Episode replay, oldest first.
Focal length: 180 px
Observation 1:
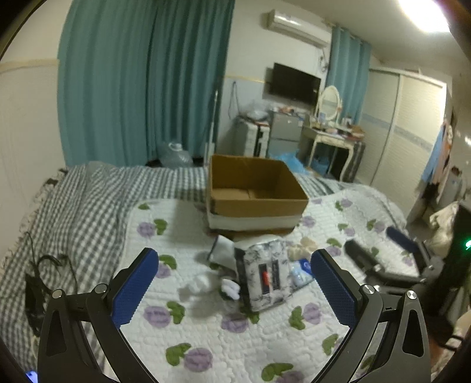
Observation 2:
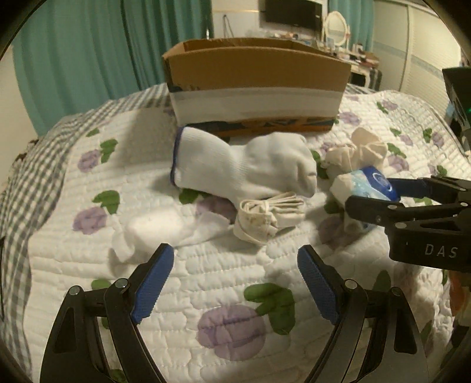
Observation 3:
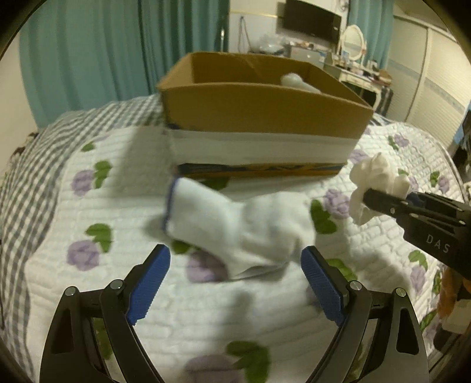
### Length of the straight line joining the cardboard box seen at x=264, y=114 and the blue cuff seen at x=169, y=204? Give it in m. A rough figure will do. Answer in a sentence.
Taking depth into account, the cardboard box seen at x=264, y=114 and the blue cuff seen at x=169, y=204 are 0.11 meters apart.

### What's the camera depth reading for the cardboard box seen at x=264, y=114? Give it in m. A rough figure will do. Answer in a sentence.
The cardboard box seen at x=264, y=114 has a depth from the camera of 0.14 meters.

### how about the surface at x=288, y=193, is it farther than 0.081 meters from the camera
Yes

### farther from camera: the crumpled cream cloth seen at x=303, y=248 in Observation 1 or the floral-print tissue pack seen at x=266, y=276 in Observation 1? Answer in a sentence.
Of the crumpled cream cloth seen at x=303, y=248 in Observation 1 and the floral-print tissue pack seen at x=266, y=276 in Observation 1, the camera is farther from the crumpled cream cloth.

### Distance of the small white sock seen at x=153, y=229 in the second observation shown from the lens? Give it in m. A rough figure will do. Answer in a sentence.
The small white sock seen at x=153, y=229 in the second observation shown appears at a camera distance of 0.11 meters.

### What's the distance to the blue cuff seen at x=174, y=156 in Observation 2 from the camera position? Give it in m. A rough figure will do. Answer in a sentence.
The blue cuff seen at x=174, y=156 in Observation 2 is at a depth of 0.15 meters.

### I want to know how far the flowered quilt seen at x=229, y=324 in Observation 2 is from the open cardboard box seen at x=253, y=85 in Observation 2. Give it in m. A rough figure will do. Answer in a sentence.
Taking depth into account, the flowered quilt seen at x=229, y=324 in Observation 2 and the open cardboard box seen at x=253, y=85 in Observation 2 are 0.21 meters apart.

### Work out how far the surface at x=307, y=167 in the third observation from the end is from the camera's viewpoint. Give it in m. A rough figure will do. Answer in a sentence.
Relative to the camera, the surface at x=307, y=167 in the third observation from the end sits at a depth of 2.13 meters.

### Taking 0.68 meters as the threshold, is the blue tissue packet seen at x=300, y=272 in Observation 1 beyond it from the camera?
No

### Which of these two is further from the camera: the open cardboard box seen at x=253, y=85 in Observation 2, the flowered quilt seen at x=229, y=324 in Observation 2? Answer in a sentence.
Between the open cardboard box seen at x=253, y=85 in Observation 2 and the flowered quilt seen at x=229, y=324 in Observation 2, the one lying at greater depth is the open cardboard box.

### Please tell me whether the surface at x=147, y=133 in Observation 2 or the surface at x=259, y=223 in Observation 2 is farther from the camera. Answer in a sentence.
Of the surface at x=147, y=133 in Observation 2 and the surface at x=259, y=223 in Observation 2, the more distant from the viewpoint is the surface at x=147, y=133 in Observation 2.

